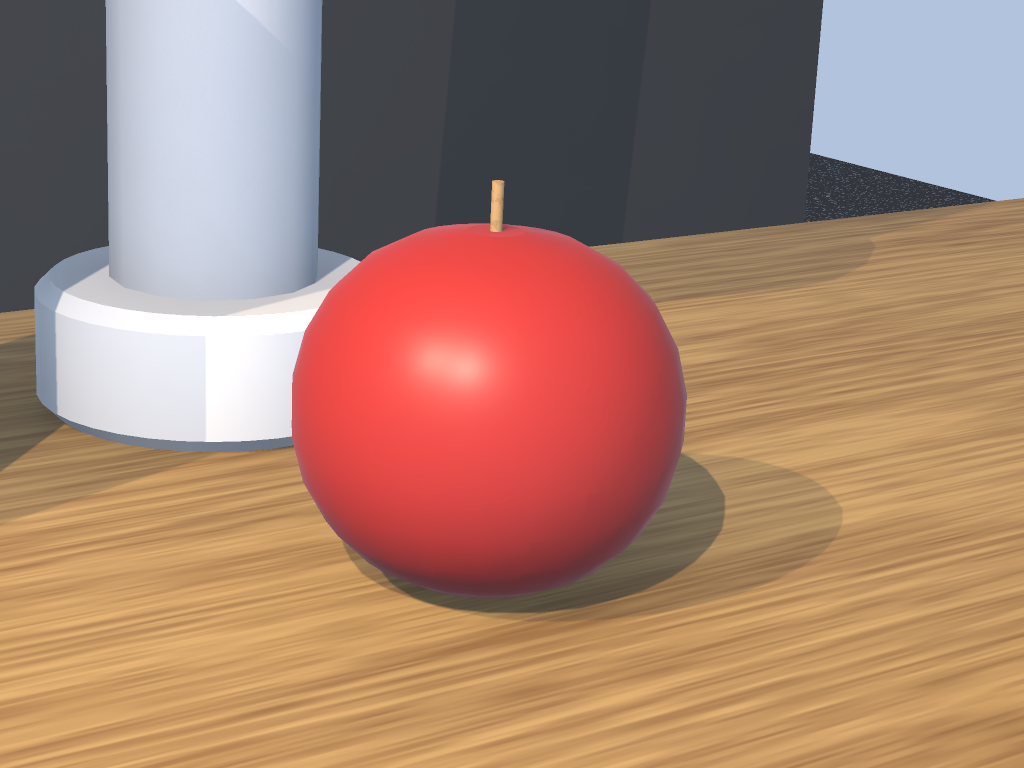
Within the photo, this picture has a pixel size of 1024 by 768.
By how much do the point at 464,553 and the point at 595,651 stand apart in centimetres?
3.3

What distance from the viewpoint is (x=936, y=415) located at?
0.565 m

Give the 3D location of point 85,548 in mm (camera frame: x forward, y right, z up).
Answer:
(443, -93, -36)

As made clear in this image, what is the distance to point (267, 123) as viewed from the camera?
0.505 m

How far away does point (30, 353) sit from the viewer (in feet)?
1.913

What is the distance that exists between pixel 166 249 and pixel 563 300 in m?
0.151

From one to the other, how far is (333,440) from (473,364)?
0.034 m

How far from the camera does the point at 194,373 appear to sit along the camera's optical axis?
1.632 ft

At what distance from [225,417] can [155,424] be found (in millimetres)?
17

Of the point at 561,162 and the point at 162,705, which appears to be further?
the point at 561,162

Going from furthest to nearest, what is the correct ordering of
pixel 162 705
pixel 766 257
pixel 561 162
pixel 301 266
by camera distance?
pixel 561 162
pixel 766 257
pixel 301 266
pixel 162 705

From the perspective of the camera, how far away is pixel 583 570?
1.349 ft

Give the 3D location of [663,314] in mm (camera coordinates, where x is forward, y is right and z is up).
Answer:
(657, 49, 22)

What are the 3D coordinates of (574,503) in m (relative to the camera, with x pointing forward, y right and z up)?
(0.393, 0.012, -0.023)

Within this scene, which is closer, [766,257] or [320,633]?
[320,633]

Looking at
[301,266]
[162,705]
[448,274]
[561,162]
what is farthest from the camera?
[561,162]

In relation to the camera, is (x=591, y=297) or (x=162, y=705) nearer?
(x=162, y=705)

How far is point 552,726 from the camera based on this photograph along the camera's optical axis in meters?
0.370

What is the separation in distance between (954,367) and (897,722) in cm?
25.1

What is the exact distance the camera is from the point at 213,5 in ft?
1.611

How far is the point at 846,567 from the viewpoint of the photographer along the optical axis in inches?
17.80

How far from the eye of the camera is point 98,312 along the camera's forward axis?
1.648 feet

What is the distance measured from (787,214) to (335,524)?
25.45 inches
